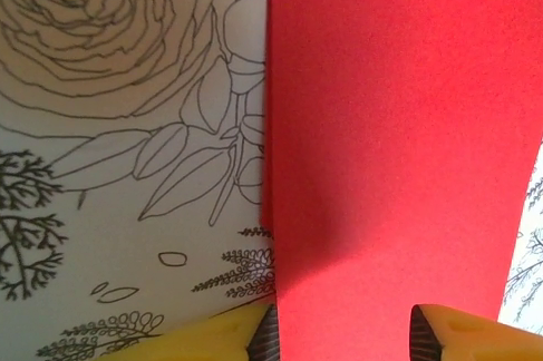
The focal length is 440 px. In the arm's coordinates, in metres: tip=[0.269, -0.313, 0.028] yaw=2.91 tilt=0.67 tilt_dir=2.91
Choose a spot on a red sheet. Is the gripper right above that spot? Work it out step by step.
Red sheet: at (420, 8)
Where the gripper would land: (313, 293)
Gap right in the image ≈ 0.029 m
Gap up in the image ≈ 0.062 m
Image right, in the arm's axes = (cos(yaw), sin(yaw)) = (cos(2.91), sin(2.91)) = (-0.973, 0.230)
Image up, in the arm's axes = (-sin(yaw), cos(yaw)) = (-0.230, -0.973)
Move = gap right × image right + gap up × image up = 0.029 × (-0.973, 0.230) + 0.062 × (-0.230, -0.973) = (-0.042, -0.054) m
Goal = tip + move = (0.269, -0.313) + (-0.042, -0.054) = (0.227, -0.367) m
Length of the move = √((-0.042)² + (-0.054)²) = 0.068 m
Lined up (within 0.02 m)? 0.068 ≥ 0.02, so no
